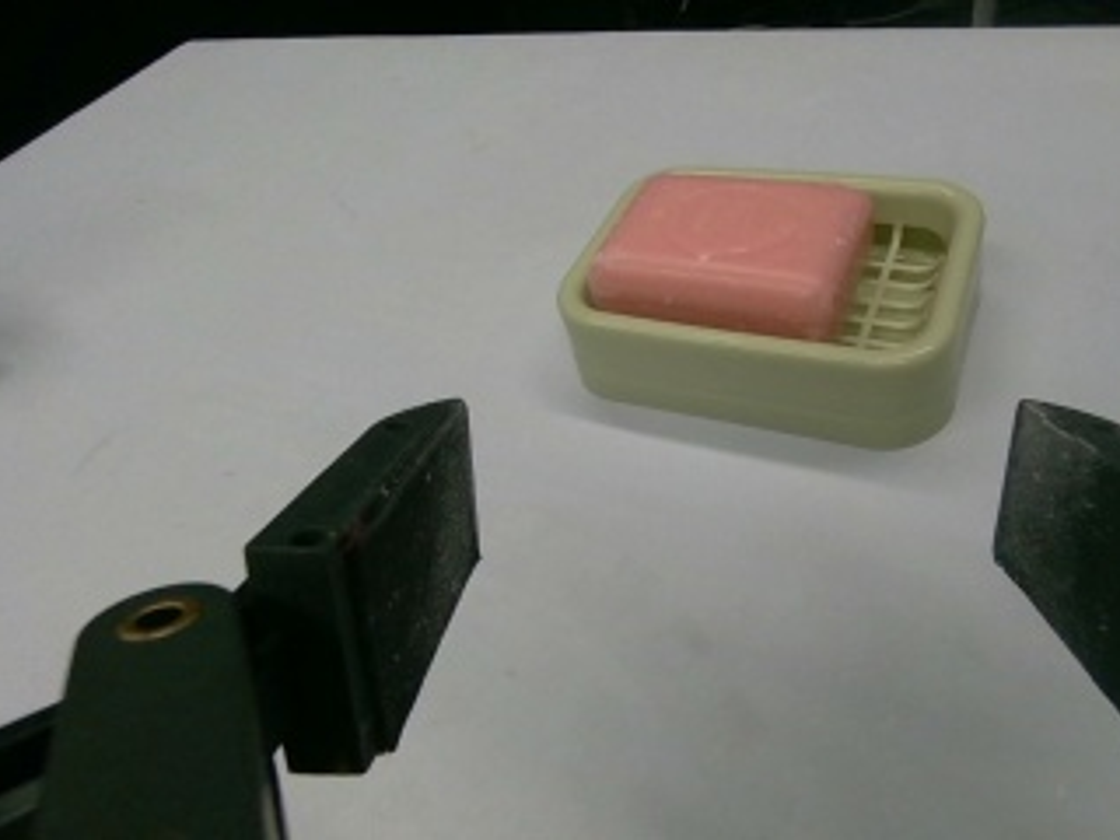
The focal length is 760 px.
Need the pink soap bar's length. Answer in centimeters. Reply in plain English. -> The longest measurement of the pink soap bar is around 7.6 centimetres.
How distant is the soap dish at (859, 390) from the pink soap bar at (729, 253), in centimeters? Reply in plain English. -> The straight-line distance between the pink soap bar at (729, 253) and the soap dish at (859, 390) is 5.4 centimetres.
